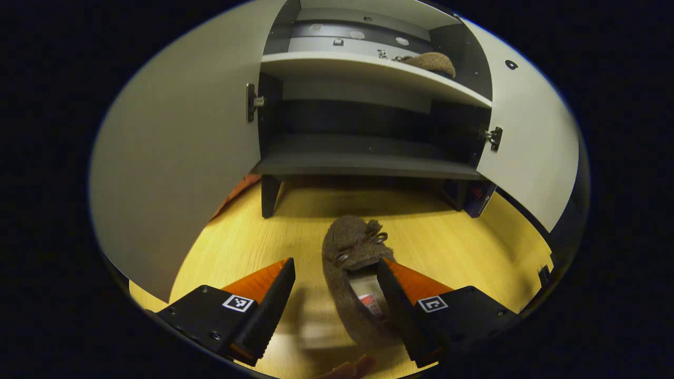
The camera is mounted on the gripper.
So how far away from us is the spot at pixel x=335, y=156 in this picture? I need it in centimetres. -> 27 cm.
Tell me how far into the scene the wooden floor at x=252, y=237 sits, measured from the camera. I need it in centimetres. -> 25 cm.
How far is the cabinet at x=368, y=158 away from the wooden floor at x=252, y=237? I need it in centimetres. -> 25 cm.
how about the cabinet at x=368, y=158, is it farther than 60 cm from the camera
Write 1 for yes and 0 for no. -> 0
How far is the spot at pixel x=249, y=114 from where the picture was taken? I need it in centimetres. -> 17 cm.
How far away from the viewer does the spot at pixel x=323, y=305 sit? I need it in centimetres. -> 16 cm.
